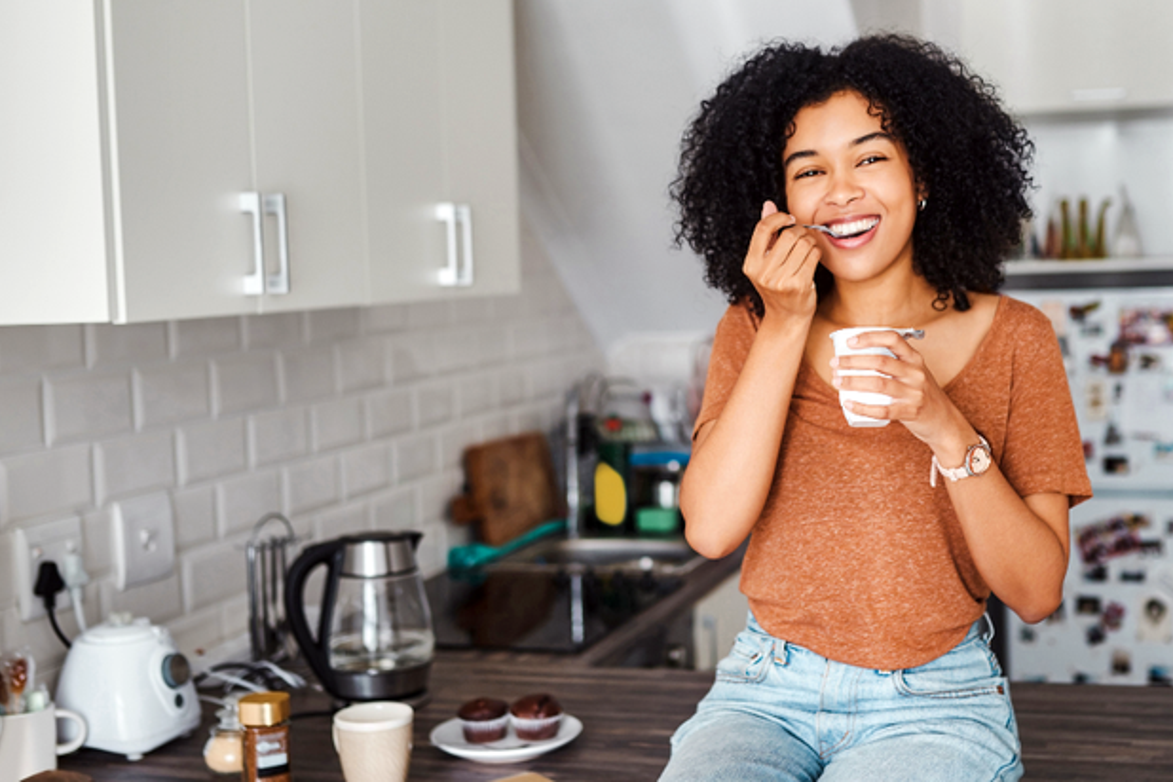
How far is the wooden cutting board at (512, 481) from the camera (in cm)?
294.1
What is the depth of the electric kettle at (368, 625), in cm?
184.8
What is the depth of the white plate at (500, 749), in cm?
157.6
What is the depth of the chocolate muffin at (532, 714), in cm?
159.7
